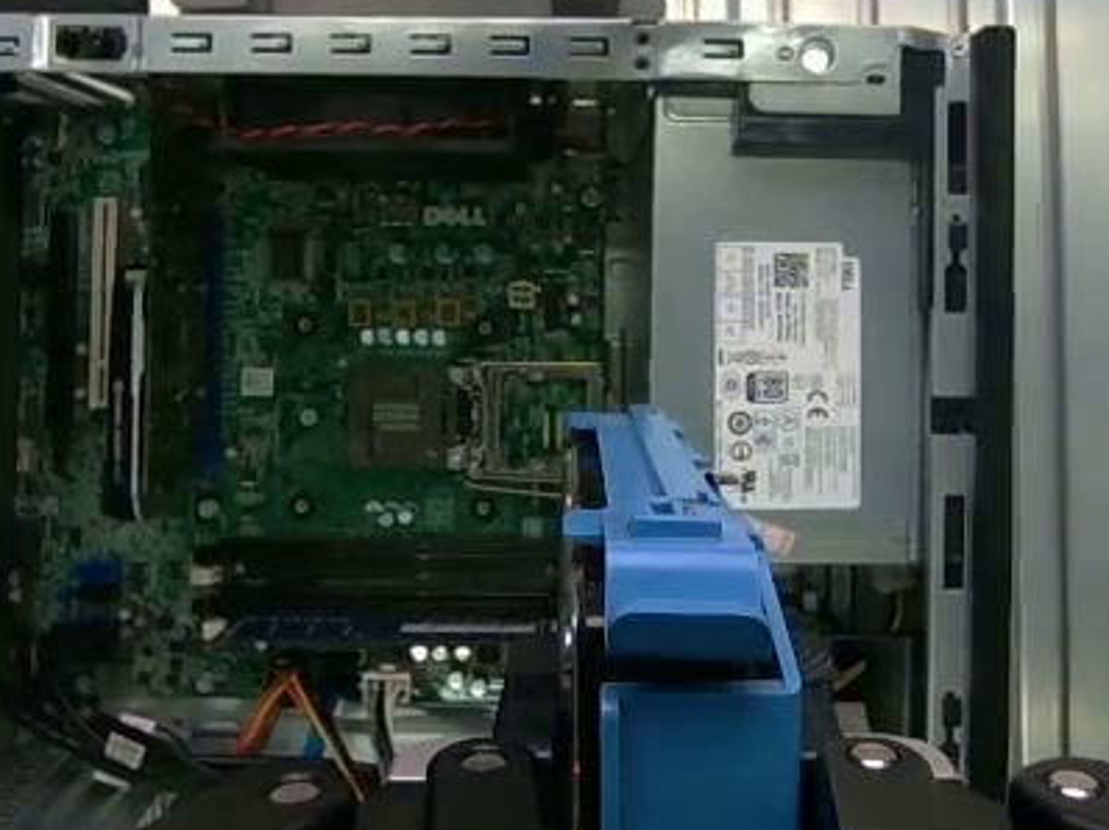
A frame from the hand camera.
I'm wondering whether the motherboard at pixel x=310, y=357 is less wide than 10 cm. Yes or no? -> No
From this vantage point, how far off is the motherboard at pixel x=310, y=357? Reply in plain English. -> The motherboard at pixel x=310, y=357 appears at a camera distance of 458 mm.
